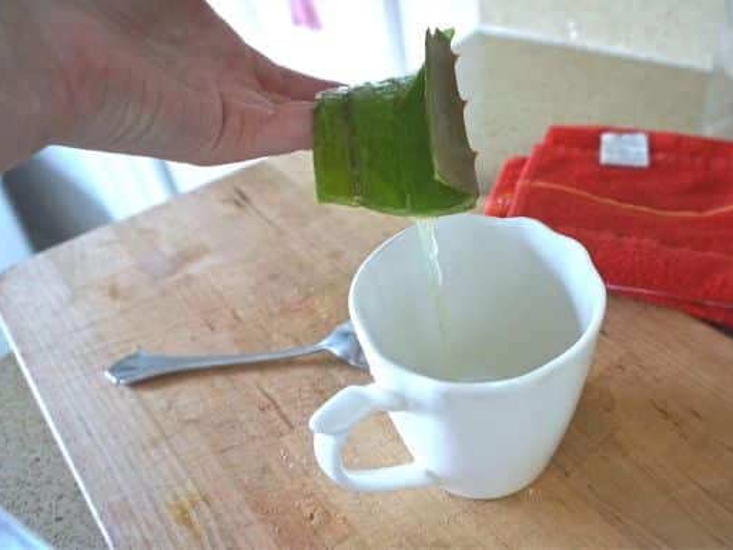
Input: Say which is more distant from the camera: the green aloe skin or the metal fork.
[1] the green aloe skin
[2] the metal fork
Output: 2
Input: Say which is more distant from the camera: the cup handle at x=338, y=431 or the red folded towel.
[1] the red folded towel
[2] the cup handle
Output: 1
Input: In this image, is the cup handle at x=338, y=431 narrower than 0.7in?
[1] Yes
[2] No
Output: 2
